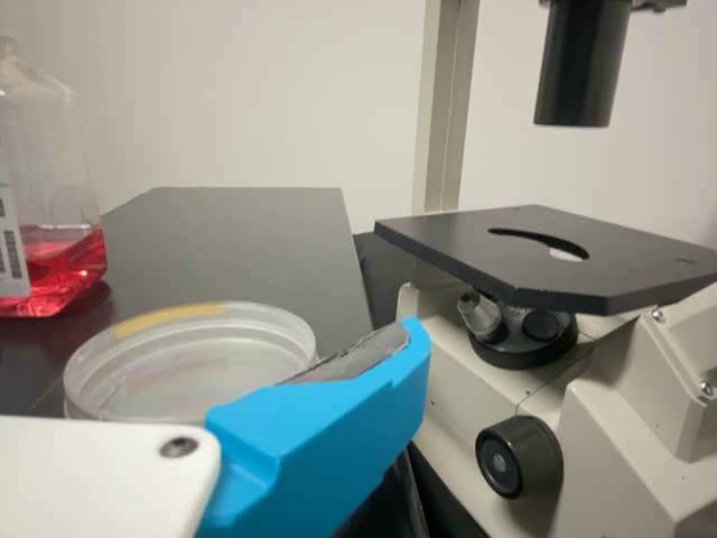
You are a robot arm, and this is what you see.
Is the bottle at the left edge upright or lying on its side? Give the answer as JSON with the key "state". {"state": "upright"}
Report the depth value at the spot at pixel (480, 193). Looks like 1069 millimeters.
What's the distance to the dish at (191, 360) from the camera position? Roughly 222 millimeters from the viewpoint.
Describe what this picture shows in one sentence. A blue and white gripper is in front of a round clear dish on a dark lab bench, with a bottle of red liquid on the left and a microscope on the right.
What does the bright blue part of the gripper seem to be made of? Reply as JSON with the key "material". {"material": "plastic"}
